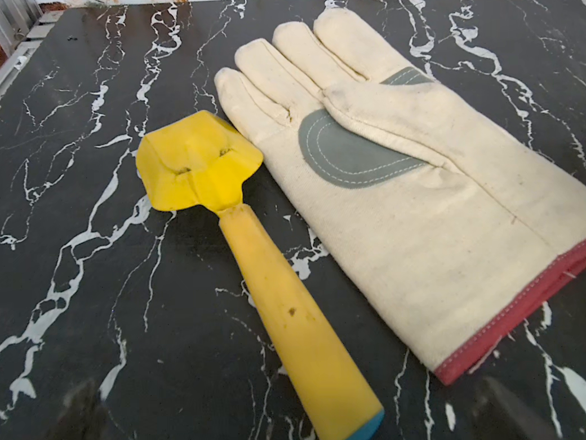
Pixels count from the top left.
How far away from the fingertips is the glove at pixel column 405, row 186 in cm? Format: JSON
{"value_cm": 14.3}
